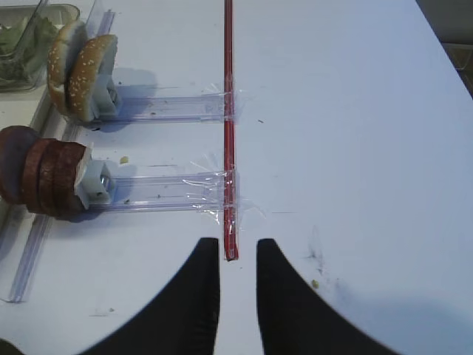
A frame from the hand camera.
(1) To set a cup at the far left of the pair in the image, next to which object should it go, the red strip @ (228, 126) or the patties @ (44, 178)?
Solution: The patties.
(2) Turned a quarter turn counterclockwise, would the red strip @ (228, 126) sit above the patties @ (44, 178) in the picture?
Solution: Yes.
